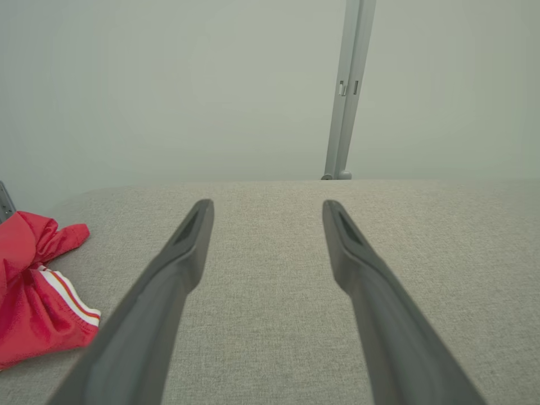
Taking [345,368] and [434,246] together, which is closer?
[345,368]

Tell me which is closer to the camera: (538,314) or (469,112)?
(538,314)

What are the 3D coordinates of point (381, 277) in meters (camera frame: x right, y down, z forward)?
(0.030, 0.020, 0.075)

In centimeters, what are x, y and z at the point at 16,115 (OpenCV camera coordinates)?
(-65.2, -22.5, 65.4)

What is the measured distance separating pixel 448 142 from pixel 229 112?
2.094 ft

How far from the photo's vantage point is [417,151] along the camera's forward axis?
2.693 ft

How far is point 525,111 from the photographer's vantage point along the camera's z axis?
0.780m

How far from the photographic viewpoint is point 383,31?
65.1 centimetres

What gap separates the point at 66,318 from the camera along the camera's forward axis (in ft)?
0.728

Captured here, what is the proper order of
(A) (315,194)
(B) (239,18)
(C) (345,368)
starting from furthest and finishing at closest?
(B) (239,18) > (A) (315,194) > (C) (345,368)

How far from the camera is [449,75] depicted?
71.5cm

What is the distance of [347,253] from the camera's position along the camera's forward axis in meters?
0.083

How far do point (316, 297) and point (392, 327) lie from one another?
0.223 metres

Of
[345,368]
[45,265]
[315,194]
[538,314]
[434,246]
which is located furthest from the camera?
[315,194]

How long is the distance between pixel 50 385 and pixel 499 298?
0.414 metres

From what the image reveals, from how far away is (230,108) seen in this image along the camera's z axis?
702 millimetres

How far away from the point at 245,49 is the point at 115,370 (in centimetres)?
70.6

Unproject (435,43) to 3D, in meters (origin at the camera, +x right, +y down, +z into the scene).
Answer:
(0.408, -0.395, 0.672)

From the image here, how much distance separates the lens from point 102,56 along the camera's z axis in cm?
61.0

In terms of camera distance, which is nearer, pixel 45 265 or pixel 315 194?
pixel 45 265

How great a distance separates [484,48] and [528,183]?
1.246ft

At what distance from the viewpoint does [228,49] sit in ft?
2.074

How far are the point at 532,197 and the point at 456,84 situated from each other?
39.2cm
